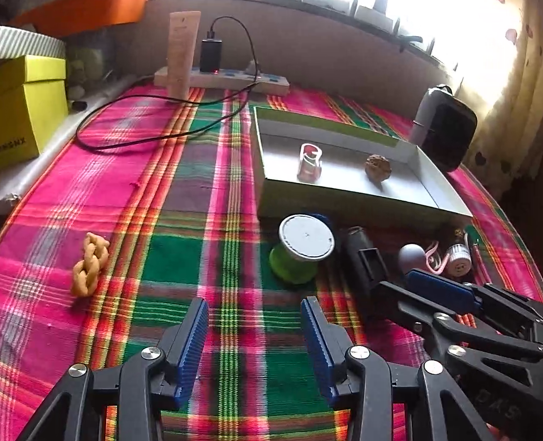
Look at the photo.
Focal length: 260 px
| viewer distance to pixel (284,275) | 6.3 in. |
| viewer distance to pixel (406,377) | 2.6 in. |
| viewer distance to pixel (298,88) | 20.8 in. |
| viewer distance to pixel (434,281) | 5.6 in. |
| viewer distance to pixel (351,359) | 2.8 in. |
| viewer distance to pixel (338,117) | 16.9 in. |
